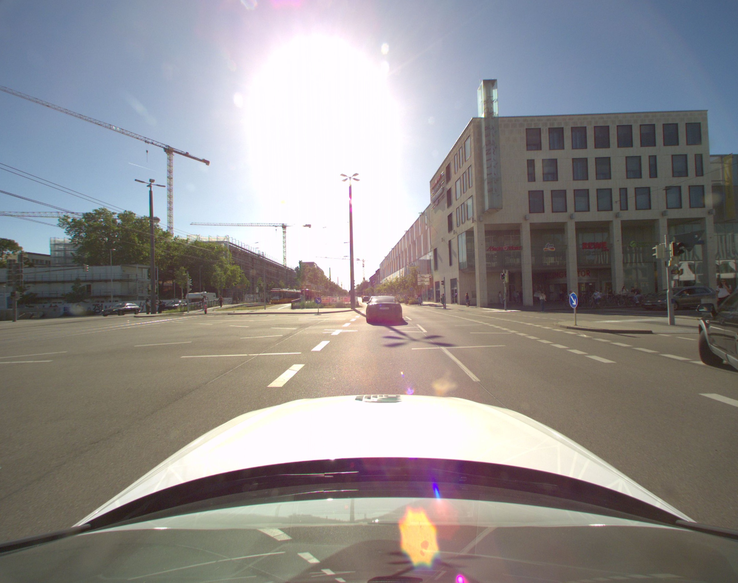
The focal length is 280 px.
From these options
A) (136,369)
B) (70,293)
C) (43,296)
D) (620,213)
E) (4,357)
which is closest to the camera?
(136,369)

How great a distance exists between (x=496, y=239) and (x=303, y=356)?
32.7 m

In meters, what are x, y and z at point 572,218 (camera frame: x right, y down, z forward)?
(22.03, -7.82, 30.64)

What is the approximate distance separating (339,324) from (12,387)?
10.3 m

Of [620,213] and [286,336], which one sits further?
[620,213]

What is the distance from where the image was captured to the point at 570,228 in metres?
30.6

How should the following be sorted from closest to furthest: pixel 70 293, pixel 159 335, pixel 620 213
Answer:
1. pixel 159 335
2. pixel 620 213
3. pixel 70 293

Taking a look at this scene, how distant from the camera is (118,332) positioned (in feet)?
41.3

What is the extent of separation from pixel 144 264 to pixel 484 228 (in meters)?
72.6

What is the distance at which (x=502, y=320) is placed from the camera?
14241mm

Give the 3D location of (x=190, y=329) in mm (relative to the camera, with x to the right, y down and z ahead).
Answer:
(-8805, 1859, 13243)

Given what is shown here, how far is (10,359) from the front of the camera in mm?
6992

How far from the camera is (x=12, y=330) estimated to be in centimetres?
1551

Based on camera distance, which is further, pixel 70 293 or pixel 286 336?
pixel 70 293

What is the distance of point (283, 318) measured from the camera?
63.7 feet

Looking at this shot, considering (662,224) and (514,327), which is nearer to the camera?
(514,327)

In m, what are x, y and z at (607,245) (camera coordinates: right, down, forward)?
(28.69, -5.35, 33.96)

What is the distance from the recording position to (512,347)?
24.4 ft

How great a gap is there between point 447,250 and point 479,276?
11.3 meters

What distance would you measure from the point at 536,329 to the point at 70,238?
8457cm

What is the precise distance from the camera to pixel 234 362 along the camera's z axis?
6.38m

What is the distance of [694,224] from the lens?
34004mm

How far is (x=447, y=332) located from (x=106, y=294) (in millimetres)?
64378
